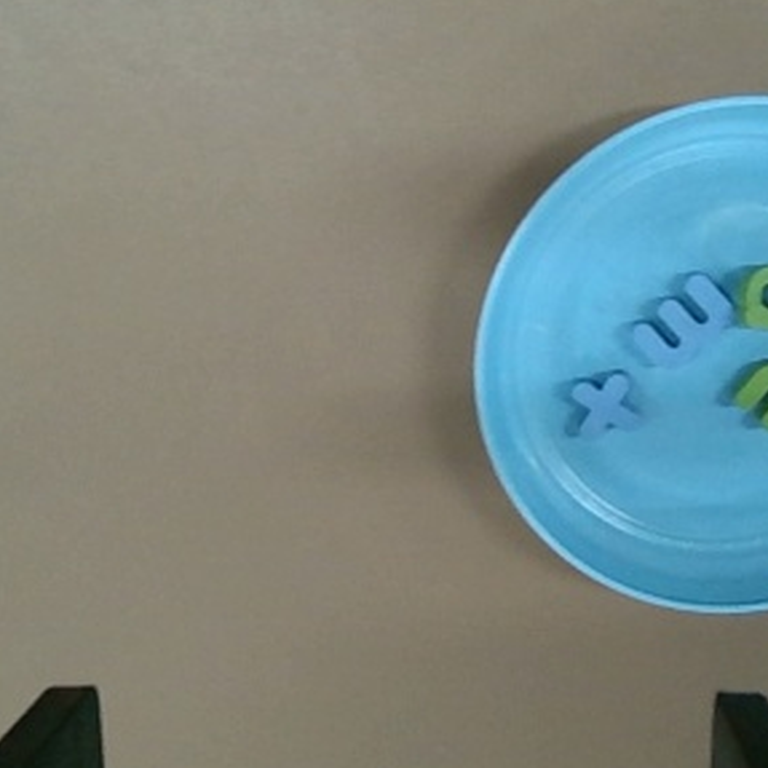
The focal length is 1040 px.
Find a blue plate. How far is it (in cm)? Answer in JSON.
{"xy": [721, 448], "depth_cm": 41.6}
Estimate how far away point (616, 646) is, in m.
0.444
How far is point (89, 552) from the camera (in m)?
0.431
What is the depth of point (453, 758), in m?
0.457
